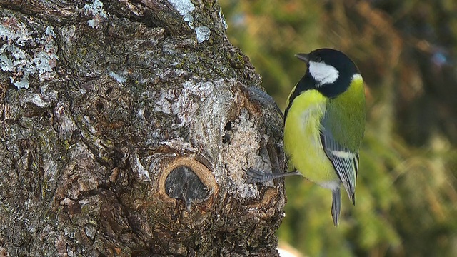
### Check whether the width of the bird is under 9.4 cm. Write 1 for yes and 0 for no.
1

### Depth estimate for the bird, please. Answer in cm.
55.1 cm

